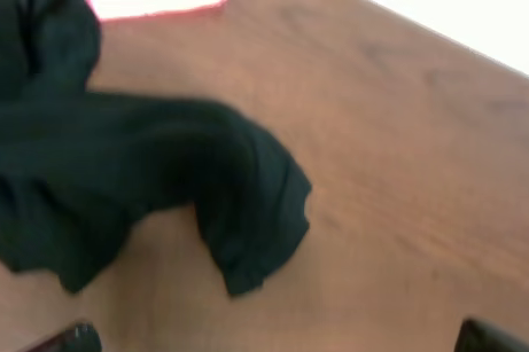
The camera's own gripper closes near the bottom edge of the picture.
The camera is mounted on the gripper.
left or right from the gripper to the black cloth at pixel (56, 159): left
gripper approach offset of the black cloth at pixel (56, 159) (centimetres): 13.4
